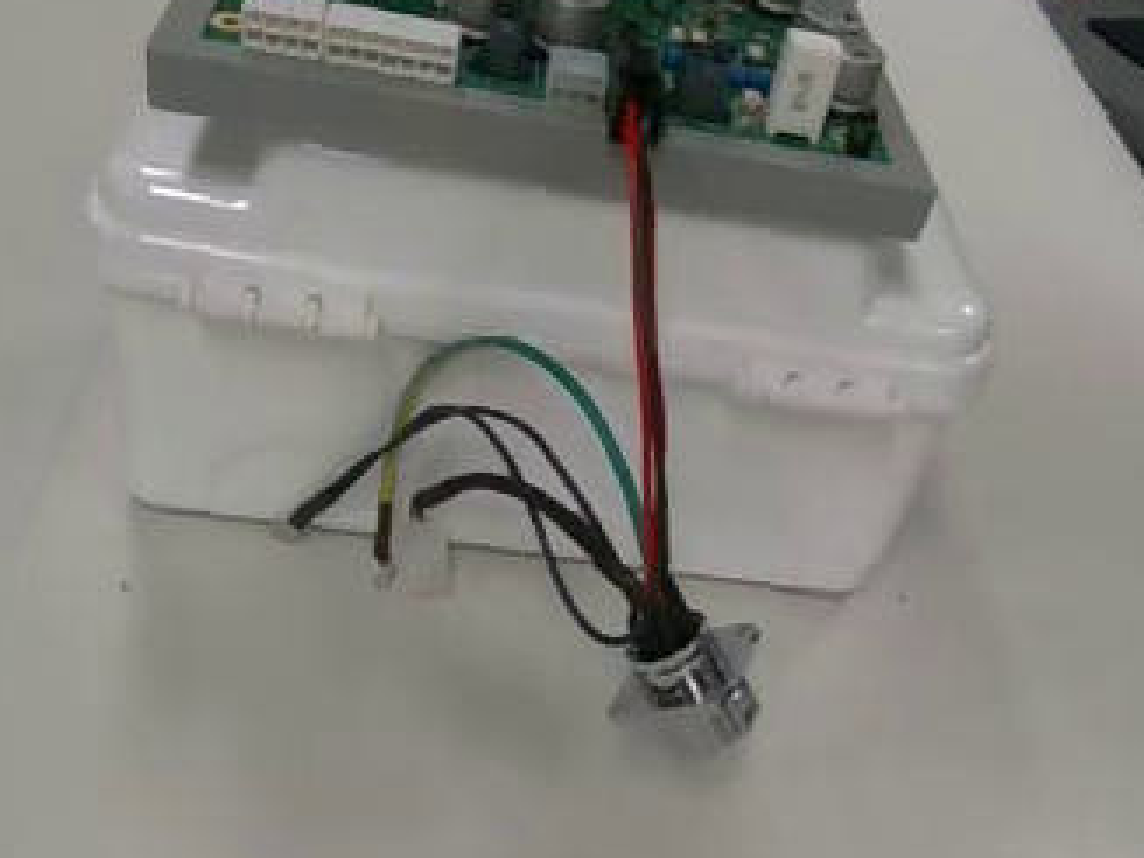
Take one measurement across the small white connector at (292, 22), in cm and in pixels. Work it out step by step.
Real size ≈ 2.0 cm
Edges: (241, 16), (325, 27)
Size in pixels = √((325 - 241)² + (27 - 16)²) = 85 px
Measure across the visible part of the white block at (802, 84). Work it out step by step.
Real size ≈ 2.6 cm
Edges: (788, 136), (818, 31)
Size in pixels = √((818 - 788)² + (136 - 31)²) = 109 px
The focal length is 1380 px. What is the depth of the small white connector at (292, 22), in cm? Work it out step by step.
Depth = focal length × real size / size in pixels = 1380 × 2.0 / 85 = 32.5 cm
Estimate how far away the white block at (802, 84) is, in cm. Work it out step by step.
Depth = focal length × real size / size in pixels = 1380 × 2.6 / 109 = 32.9 cm
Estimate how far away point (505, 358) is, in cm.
37.3
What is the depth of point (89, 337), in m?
0.463
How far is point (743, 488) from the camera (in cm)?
41.6
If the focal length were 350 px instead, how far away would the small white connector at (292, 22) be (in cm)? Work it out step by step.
Depth = focal length × real size / size in pixels = 350 × 2.0 / 85 = 8.2 cm
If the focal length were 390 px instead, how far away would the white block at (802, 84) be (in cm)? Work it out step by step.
Depth = focal length × real size / size in pixels = 390 × 2.6 / 109 = 9.3 cm
